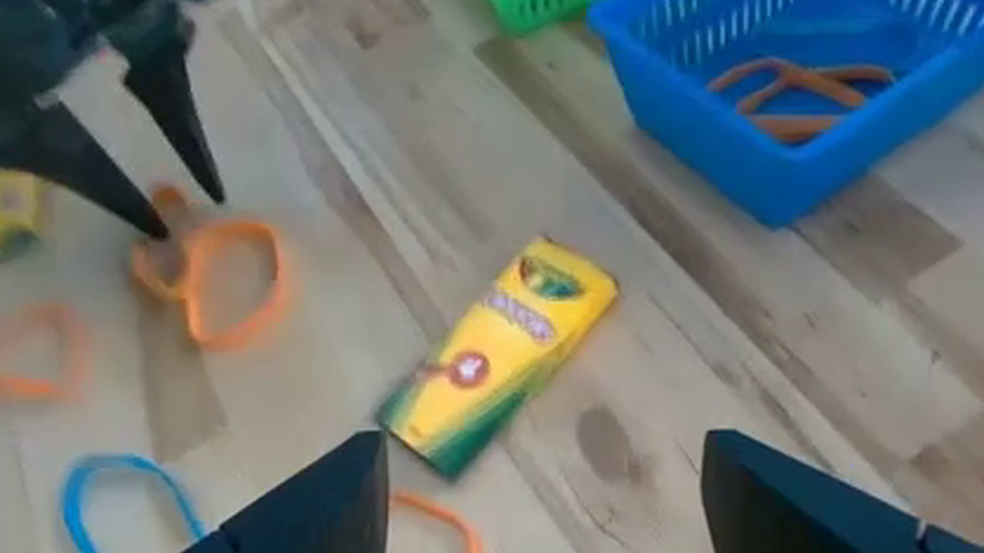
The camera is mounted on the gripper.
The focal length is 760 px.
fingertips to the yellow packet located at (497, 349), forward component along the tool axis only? 16.2 centimetres
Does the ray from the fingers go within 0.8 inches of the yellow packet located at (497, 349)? no
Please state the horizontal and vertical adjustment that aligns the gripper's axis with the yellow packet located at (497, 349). left 0.7 centimetres, down 5.0 centimetres
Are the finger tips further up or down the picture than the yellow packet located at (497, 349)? down
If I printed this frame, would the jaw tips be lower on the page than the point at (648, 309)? yes
